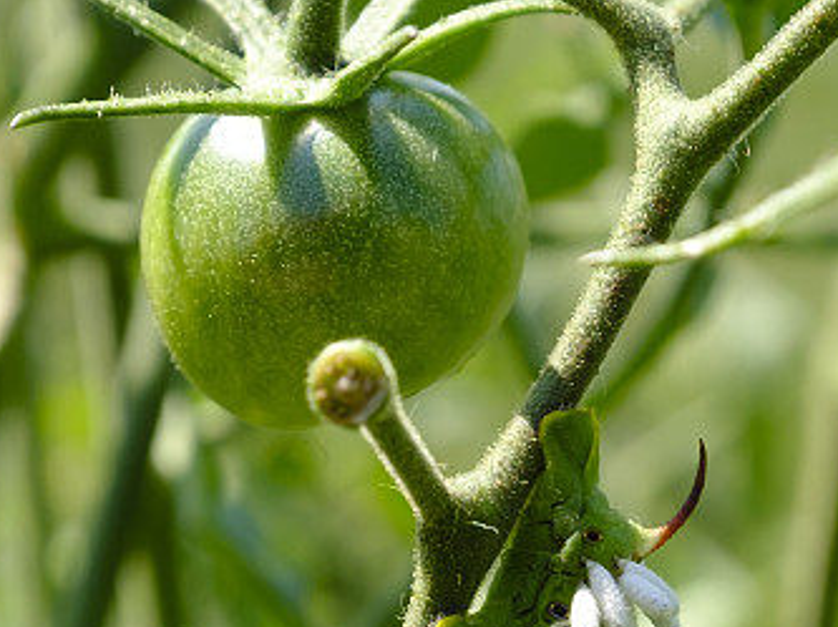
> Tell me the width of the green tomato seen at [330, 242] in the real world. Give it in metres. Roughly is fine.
roughly 0.03 metres
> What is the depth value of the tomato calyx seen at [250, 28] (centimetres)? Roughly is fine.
roughly 29 centimetres
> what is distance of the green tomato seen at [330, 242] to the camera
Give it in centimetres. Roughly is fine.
roughly 28 centimetres
